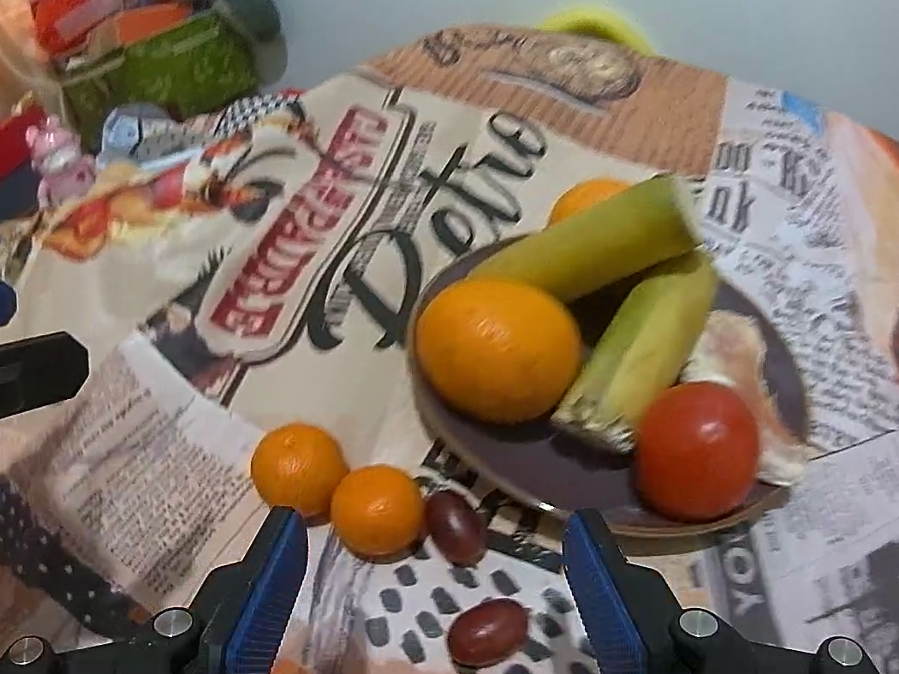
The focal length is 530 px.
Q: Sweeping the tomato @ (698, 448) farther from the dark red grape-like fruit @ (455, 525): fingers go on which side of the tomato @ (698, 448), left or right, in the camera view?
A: left
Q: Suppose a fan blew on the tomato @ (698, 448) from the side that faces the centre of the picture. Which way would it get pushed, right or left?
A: right
